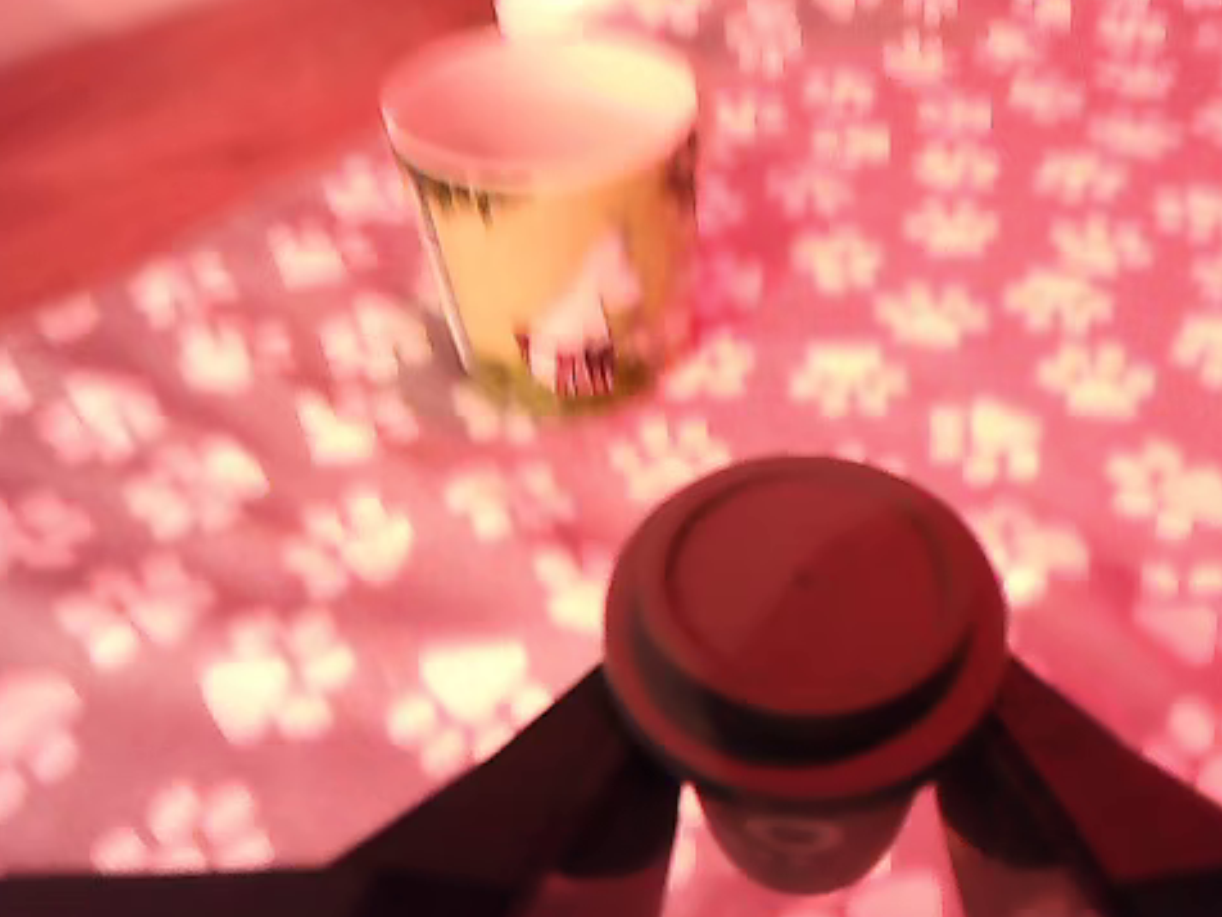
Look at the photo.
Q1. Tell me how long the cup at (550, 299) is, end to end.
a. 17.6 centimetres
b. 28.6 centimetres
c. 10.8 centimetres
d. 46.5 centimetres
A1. c. 10.8 centimetres

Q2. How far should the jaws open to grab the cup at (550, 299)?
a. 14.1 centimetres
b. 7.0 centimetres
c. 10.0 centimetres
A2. b. 7.0 centimetres

